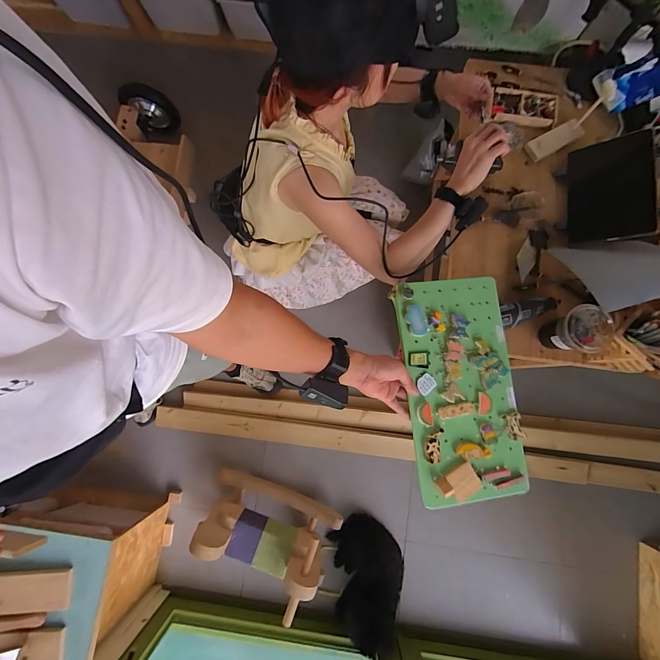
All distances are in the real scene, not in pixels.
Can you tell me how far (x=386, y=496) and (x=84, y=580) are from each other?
95.4 cm

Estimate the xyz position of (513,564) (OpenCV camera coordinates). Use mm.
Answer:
(705, 901, 1263)

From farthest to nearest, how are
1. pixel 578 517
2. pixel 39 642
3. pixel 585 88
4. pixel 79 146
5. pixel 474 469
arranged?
pixel 578 517, pixel 585 88, pixel 39 642, pixel 474 469, pixel 79 146

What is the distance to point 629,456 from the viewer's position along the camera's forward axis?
4.234 feet

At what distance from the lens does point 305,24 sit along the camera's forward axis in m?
0.467

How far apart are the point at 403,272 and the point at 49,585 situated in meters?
1.093

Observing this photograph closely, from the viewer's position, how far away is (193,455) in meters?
1.347

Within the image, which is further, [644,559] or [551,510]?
[551,510]

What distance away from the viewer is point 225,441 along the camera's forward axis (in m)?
1.346

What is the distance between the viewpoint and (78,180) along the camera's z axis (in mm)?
151

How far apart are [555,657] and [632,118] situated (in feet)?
5.808

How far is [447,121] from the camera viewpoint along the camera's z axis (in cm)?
122.9

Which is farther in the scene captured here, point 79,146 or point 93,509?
point 93,509

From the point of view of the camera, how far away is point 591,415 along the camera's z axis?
1.358 meters

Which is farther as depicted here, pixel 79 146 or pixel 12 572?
pixel 12 572

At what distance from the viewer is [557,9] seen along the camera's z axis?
1.246 metres

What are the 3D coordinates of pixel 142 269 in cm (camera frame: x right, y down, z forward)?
(-11.5, -3.7, 20.2)

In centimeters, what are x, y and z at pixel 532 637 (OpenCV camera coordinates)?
(75.9, 115.4, 123.4)

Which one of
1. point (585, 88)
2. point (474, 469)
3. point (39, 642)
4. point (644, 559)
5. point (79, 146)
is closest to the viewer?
point (79, 146)

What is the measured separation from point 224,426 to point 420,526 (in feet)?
2.957

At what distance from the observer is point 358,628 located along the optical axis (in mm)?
1173

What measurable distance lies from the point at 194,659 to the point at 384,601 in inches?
36.33

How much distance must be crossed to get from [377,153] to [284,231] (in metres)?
0.894
